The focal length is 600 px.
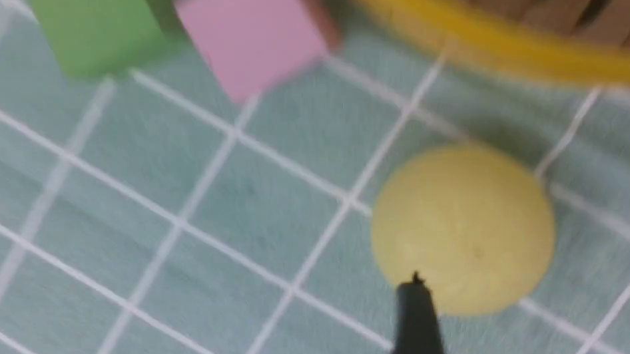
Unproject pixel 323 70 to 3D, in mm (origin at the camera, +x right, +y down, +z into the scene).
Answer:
(3, -37, 213)

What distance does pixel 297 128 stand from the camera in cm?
21.6

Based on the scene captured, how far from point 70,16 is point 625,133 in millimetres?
183

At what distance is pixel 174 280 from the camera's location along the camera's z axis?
8.94 inches

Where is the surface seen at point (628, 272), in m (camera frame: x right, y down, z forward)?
(0.107, 0.033, 0.207)

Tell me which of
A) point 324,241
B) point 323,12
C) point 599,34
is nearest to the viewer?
point 599,34

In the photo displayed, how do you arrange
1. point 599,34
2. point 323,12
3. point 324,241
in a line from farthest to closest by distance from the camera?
1. point 324,241
2. point 323,12
3. point 599,34

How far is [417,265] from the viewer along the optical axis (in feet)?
0.585

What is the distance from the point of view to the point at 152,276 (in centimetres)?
22.8

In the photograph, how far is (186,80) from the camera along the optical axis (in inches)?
8.65

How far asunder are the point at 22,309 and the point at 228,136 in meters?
0.108

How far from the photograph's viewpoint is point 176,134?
0.728 ft

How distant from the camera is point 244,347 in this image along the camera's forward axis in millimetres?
227

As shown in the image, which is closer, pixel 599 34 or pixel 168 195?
pixel 599 34

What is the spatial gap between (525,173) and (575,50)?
0.053 metres

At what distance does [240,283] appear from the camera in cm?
22.4

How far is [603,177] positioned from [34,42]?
20.9cm

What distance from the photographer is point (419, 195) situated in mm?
181

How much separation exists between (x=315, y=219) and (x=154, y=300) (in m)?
0.070

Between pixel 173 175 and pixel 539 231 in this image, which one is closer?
pixel 539 231

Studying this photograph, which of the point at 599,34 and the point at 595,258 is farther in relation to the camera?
the point at 595,258

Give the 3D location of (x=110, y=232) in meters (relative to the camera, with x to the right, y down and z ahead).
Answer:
(-0.077, 0.021, 0.228)

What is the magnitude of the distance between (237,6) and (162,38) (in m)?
0.027
